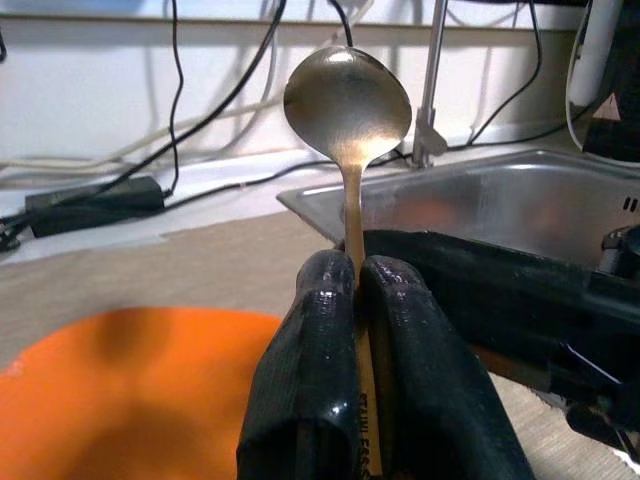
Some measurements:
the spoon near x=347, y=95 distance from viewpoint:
13.7 cm
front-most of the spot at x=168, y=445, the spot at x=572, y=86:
The spot at x=168, y=445
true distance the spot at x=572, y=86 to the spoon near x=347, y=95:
75.4 cm
